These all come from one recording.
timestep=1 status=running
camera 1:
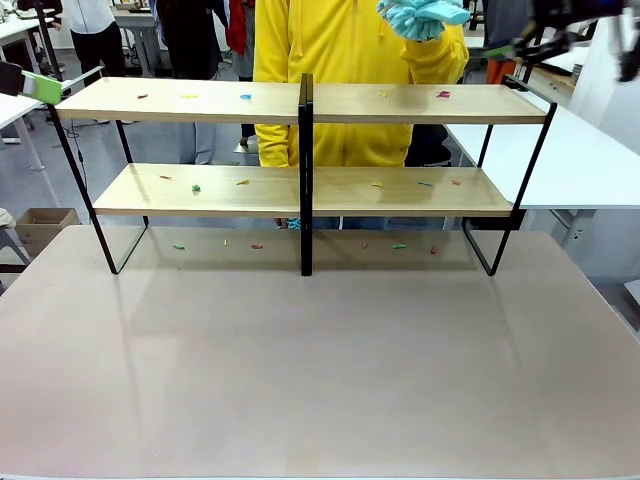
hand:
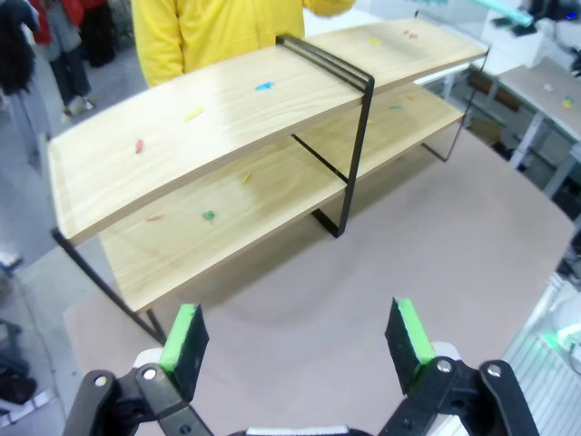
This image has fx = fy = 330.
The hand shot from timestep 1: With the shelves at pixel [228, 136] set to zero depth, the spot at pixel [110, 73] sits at 236.1 centimeters.
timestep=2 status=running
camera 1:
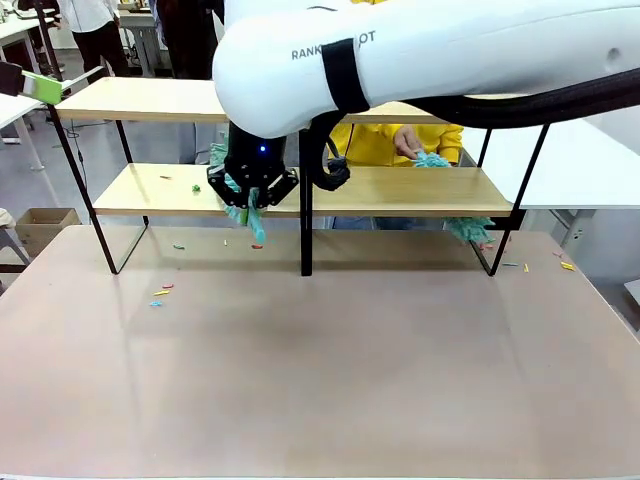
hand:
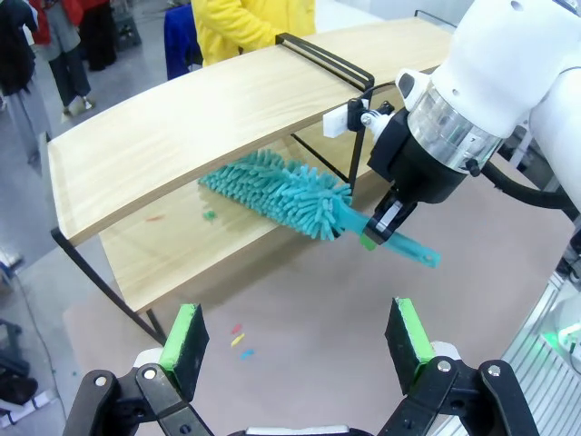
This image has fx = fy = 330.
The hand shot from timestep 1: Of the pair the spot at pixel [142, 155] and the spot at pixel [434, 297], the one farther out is the spot at pixel [434, 297].
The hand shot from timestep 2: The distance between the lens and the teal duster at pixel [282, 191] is 43.9 centimeters.
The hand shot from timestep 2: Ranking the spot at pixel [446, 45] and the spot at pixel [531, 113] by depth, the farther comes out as the spot at pixel [446, 45].
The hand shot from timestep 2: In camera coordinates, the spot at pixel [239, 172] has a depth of 47.5 centimeters.
